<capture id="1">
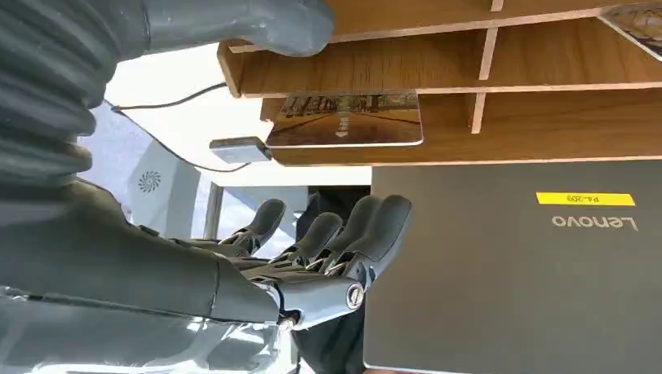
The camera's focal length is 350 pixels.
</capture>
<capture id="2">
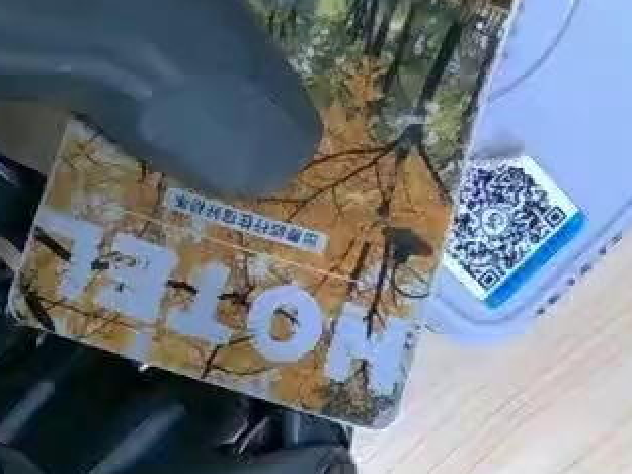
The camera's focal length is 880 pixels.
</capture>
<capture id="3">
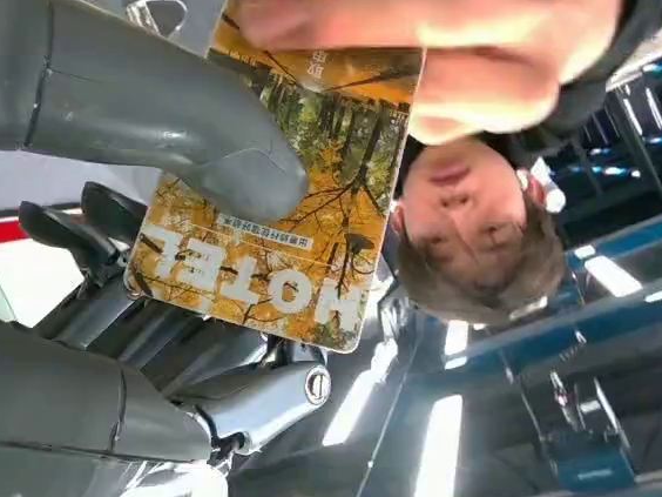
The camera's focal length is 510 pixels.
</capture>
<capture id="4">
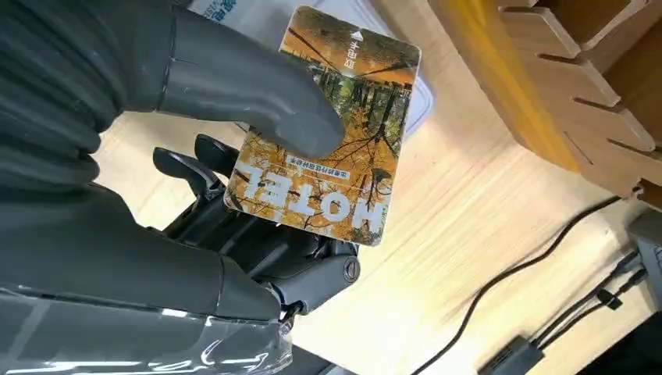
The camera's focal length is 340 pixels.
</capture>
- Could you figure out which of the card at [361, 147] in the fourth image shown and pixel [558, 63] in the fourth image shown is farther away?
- That would be pixel [558, 63] in the fourth image shown.
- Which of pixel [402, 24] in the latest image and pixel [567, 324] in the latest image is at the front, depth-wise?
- Pixel [402, 24] in the latest image.
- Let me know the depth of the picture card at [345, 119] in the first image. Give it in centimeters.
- Estimated at 13.0 cm.
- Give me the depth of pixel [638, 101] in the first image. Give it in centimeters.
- 15.0 cm.
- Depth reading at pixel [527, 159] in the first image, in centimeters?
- 14.8 cm from the camera.
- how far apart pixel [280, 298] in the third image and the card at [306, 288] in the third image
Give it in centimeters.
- ~0.6 cm
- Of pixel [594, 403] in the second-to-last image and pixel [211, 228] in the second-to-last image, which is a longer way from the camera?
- Pixel [594, 403] in the second-to-last image is farther.
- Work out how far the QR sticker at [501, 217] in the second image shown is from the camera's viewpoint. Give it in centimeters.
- 16.0 cm from the camera.
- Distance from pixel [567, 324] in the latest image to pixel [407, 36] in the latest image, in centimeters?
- Roughly 39.6 cm.
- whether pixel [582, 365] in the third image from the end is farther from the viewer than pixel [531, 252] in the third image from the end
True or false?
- True.
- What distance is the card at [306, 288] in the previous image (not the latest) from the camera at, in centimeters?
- Its depth is about 11.6 cm.
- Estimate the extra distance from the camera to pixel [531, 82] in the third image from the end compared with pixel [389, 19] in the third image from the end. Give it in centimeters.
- Just about 2.5 cm.
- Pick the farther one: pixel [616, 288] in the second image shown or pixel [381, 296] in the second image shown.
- Looks like pixel [616, 288] in the second image shown.
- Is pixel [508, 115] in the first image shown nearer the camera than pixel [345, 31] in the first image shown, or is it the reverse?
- Looks like pixel [345, 31] in the first image shown.
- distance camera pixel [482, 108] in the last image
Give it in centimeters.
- Close to 25.2 cm.
